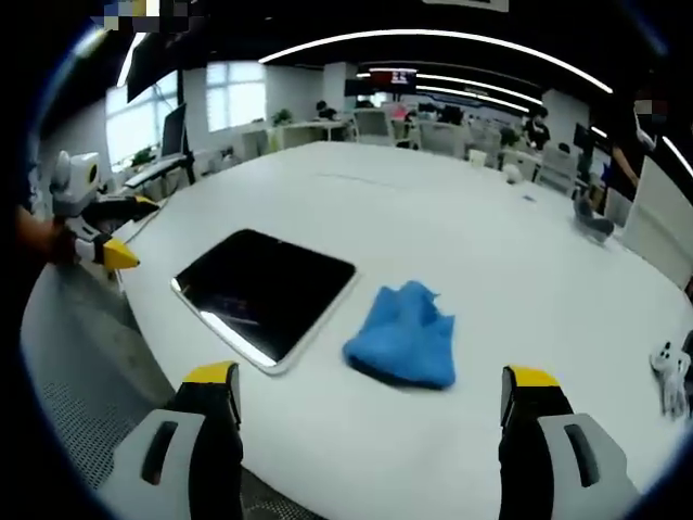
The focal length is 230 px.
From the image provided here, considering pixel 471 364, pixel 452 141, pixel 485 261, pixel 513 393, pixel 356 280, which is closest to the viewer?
pixel 513 393

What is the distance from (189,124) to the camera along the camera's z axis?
3085mm

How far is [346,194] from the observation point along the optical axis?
485mm

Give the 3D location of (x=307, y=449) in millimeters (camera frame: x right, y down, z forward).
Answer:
(-31, 135, 120)

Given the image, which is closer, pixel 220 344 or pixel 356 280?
pixel 220 344

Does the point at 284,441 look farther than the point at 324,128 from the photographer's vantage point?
No

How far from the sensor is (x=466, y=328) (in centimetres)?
20.2

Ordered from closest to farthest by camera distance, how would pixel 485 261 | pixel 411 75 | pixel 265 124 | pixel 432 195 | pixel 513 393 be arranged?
pixel 513 393, pixel 485 261, pixel 432 195, pixel 411 75, pixel 265 124

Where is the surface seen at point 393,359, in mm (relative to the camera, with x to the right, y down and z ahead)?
(34, 75, 157)

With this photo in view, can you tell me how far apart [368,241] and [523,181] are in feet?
3.034

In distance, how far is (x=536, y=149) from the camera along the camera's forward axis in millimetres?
2405

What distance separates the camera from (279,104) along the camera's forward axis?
4.397 meters

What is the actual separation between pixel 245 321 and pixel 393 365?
14.7 cm

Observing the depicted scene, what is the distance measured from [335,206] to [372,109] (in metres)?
2.003

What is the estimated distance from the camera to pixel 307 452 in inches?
4.68

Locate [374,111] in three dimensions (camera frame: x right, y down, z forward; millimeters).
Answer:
(251, -1448, 1874)

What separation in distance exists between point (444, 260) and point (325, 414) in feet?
0.796

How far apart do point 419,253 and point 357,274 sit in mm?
101

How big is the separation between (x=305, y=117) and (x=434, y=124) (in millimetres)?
4425

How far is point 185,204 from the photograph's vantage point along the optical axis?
517 millimetres

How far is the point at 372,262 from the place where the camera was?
0.960ft

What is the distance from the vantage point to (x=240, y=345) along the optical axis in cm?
18.6

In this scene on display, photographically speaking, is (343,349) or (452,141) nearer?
(343,349)
